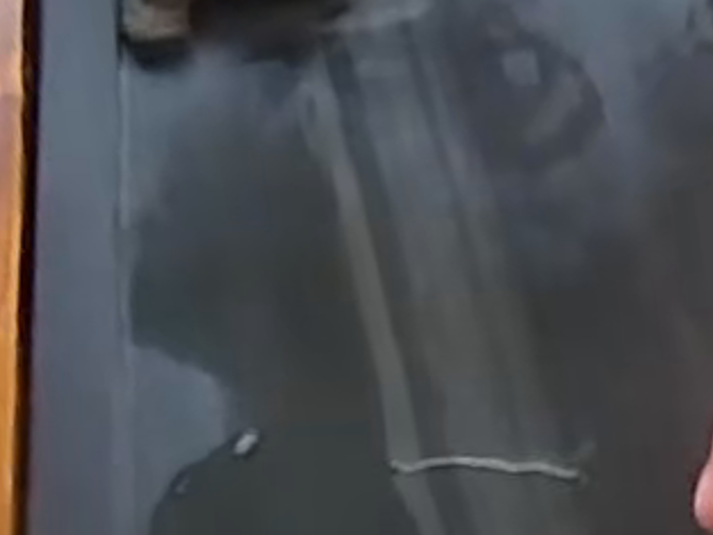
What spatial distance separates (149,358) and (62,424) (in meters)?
0.028

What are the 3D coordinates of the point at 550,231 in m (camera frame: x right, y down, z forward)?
(0.053, -0.010, 0.434)

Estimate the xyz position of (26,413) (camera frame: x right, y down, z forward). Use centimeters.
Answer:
(-8.6, 3.8, 40.2)

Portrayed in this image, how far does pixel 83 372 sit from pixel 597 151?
0.157 metres

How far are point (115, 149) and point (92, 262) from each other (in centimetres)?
3.5

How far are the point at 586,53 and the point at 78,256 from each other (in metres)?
0.157

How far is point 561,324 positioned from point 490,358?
23mm

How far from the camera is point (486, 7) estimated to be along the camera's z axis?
0.456m

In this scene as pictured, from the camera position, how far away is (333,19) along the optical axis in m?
0.453

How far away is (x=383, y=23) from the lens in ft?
1.491

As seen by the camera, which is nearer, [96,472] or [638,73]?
[96,472]

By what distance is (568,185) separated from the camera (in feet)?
1.446

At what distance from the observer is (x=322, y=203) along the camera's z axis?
1.402ft

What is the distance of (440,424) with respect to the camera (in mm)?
408

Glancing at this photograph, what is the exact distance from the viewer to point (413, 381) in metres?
0.411

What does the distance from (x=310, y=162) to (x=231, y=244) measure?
3.4 cm

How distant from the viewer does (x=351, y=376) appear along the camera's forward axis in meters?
0.410

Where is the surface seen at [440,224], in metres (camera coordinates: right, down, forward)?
(0.023, -0.012, 0.429)

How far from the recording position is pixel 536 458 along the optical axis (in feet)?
1.341
